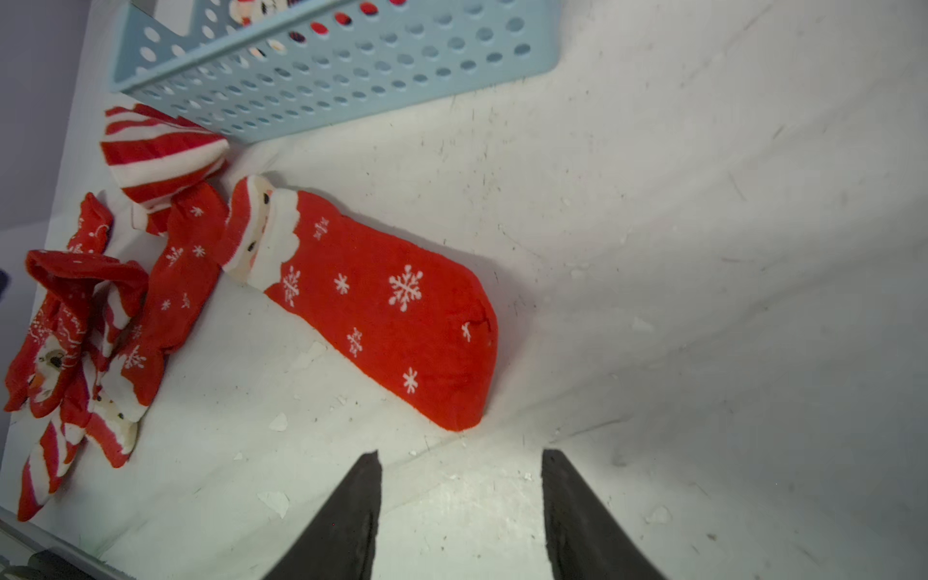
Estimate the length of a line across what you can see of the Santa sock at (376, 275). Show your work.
Actual span ≈ 8.0 cm
Edge pixels: (330, 343), (402, 239)
Span in pixels = sqrt((402 - 330)^2 + (343 - 239)^2) = 126 px
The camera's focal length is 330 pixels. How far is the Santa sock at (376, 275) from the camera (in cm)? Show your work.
Distance from the camera = focal length * actual span / span in pixels = 330 * 8.0 / 126 = 21.0 cm
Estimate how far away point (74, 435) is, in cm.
31.4
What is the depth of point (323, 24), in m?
0.156
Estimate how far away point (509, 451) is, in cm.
16.4
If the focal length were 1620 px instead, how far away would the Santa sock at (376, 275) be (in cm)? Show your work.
Distance from the camera = focal length * actual span / span in pixels = 1620 * 8.0 / 126 = 102.9 cm
